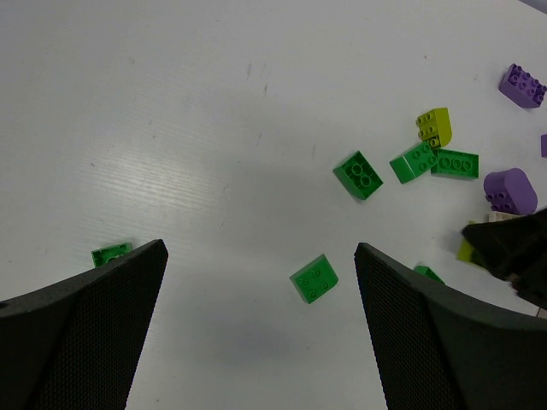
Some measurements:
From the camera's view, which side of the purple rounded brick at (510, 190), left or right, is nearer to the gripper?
left
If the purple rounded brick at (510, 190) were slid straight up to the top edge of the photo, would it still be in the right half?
yes
